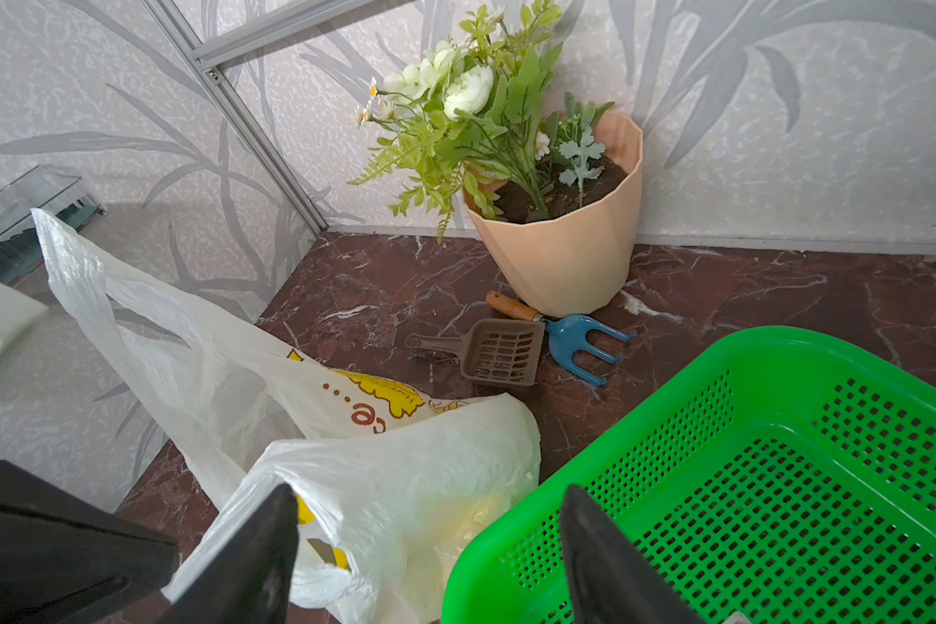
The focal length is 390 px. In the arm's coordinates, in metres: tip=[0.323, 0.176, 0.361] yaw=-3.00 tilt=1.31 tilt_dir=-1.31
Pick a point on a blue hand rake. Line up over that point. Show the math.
Blue hand rake: pixel (580, 340)
Spot straight below the gripper: below the picture
Error right in the picture ≈ 0.062 m
Error up in the picture ≈ 0.269 m
Picture right, in the arm's axes = (cos(yaw), sin(yaw)) = (cos(-3.00), sin(-3.00)) = (-0.990, -0.141)
Picture up, in the arm's axes = (-sin(yaw), cos(yaw)) = (0.141, -0.990)
Move = error right * picture right + error up * picture up = 0.062 * (-0.990, -0.141) + 0.269 * (0.141, -0.990) = (-0.023, -0.275) m
Target = tip + move = (0.323, 0.176) + (-0.023, -0.275) = (0.300, -0.099) m
Length of the move = sqrt((-0.023)^2 + (-0.275)^2) = 0.276 m
Lined up before moving (within 0.02 m)? 0.276 >= 0.02, so no
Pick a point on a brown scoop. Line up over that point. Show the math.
Brown scoop: pixel (496, 350)
Spot straight below the gripper: below the picture
Error right in the picture ≈ -0.045 m
Error up in the picture ≈ 0.287 m
Picture right, in the arm's axes = (cos(yaw), sin(yaw)) = (cos(-3.00), sin(-3.00)) = (-0.990, -0.141)
Picture up, in the arm's axes = (-sin(yaw), cos(yaw)) = (0.141, -0.990)
Move = error right * picture right + error up * picture up = -0.045 * (-0.990, -0.141) + 0.287 * (0.141, -0.990) = (0.085, -0.278) m
Target = tip + move = (0.323, 0.176) + (0.085, -0.278) = (0.408, -0.102) m
Length of the move = sqrt(0.085^2 + (-0.278)^2) = 0.291 m
Lined up before moving (within 0.02 m)? 0.291 >= 0.02, so no
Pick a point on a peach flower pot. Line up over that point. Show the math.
Peach flower pot: pixel (567, 261)
Spot straight below the gripper: below the picture
Error right in the picture ≈ 0.068 m
Error up in the picture ≈ 0.286 m
Picture right, in the arm's axes = (cos(yaw), sin(yaw)) = (cos(-3.00), sin(-3.00)) = (-0.990, -0.141)
Picture up, in the arm's axes = (-sin(yaw), cos(yaw)) = (0.141, -0.990)
Move = error right * picture right + error up * picture up = 0.068 * (-0.990, -0.141) + 0.286 * (0.141, -0.990) = (-0.027, -0.293) m
Target = tip + move = (0.323, 0.176) + (-0.027, -0.293) = (0.296, -0.117) m
Length of the move = sqrt((-0.027)^2 + (-0.293)^2) = 0.294 m
Lined up before moving (within 0.02 m)? 0.294 >= 0.02, so no
